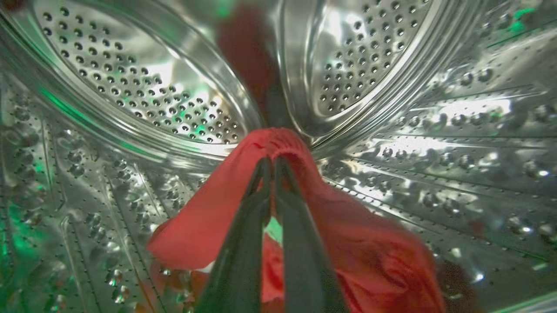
the depth at the steel drum at column 435, row 143? Answer in a sentence.
The steel drum at column 435, row 143 appears at a camera distance of 24.7cm.
How far is it from the spot at pixel column 361, row 73 over to the steel drum at column 435, row 143? Answer in a sentence.
Going straight from the spot at pixel column 361, row 73 to the steel drum at column 435, row 143 covers 13.4cm.
Could you estimate how far the spot at pixel column 343, row 79 is from the camera? Answer in a sentence.
From the viewpoint of this photo, the spot at pixel column 343, row 79 is 30.5cm away.
camera to the spot at pixel column 416, row 14 distance pls
Answer in a sentence.
The depth of the spot at pixel column 416, row 14 is 25.5cm.
Tell me how far into the scene the spot at pixel column 287, row 100 sits, measured from the camera. Answer in a sentence.
The photo places the spot at pixel column 287, row 100 at a depth of 31.4cm.
How far into the scene is the spot at pixel column 369, row 19, counting from the camera? Answer in a sentence.
The distance from the camera to the spot at pixel column 369, row 19 is 26.1cm.
